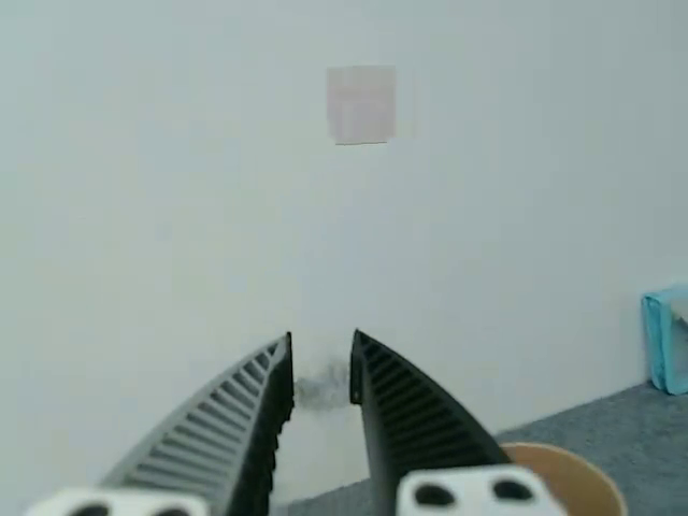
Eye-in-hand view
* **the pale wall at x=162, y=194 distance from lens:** 34.8cm
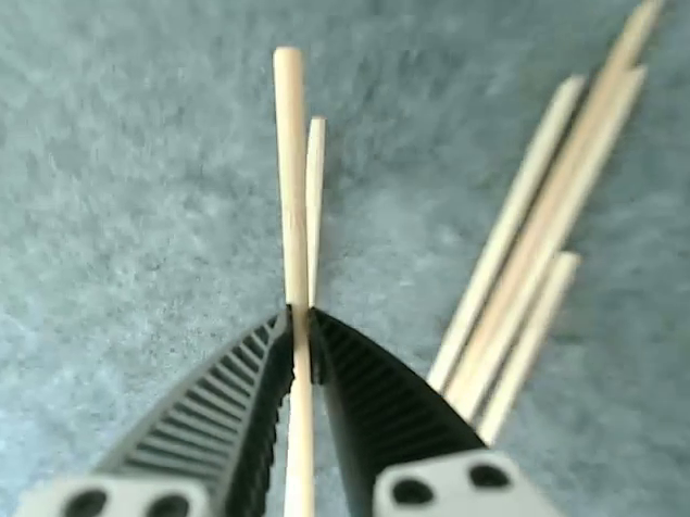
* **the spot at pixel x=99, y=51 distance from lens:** 16.4cm
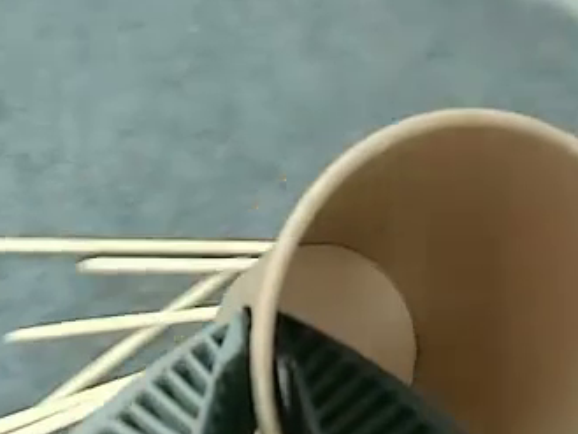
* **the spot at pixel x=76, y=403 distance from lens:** 31.6cm
